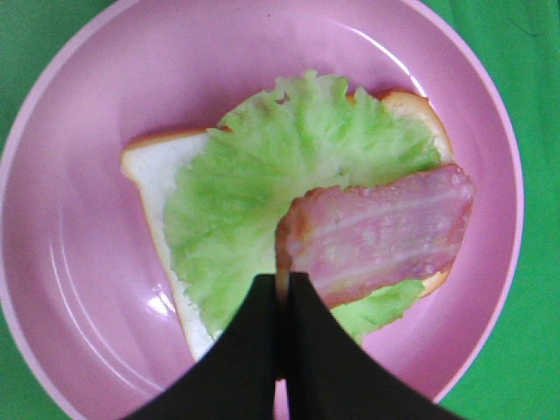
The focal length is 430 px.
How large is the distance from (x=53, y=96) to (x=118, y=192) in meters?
0.05

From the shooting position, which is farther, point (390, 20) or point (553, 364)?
point (553, 364)

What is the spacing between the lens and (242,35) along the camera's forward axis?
0.567 ft

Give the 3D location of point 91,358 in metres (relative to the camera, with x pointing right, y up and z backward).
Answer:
(-0.074, -0.066, -0.172)

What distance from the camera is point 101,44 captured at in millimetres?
146

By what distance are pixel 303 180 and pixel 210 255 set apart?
1.78 inches

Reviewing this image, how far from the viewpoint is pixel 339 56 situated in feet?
0.60

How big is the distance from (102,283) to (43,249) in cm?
2.8

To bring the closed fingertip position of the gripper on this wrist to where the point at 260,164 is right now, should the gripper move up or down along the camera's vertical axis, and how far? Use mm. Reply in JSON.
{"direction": "up", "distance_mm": 42}

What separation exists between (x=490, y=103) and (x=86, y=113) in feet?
0.52

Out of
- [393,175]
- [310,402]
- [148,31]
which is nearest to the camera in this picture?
[310,402]

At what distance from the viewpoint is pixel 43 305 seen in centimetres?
16.2

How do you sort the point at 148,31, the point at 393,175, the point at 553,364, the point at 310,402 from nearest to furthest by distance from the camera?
the point at 310,402
the point at 148,31
the point at 393,175
the point at 553,364

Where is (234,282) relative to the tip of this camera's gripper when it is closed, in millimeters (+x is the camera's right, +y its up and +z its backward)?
(-16, -3, -44)

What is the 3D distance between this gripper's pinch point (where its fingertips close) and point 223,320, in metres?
0.05

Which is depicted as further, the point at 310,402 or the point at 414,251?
the point at 414,251

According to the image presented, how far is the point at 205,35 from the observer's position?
168 mm

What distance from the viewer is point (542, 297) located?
24.2cm

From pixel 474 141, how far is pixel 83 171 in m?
0.16

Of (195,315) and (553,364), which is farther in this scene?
(553,364)

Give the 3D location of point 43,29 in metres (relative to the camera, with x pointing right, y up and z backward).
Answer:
(-0.088, 0.060, -0.163)

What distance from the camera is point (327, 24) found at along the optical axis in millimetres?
177

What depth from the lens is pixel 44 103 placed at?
0.469 feet

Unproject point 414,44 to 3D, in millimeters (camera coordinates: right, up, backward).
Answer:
(55, 59, -174)

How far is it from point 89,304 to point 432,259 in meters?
0.14

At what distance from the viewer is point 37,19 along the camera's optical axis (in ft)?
0.53

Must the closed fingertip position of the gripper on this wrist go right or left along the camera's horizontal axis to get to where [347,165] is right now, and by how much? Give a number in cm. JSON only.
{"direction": "right", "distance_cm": 2.8}
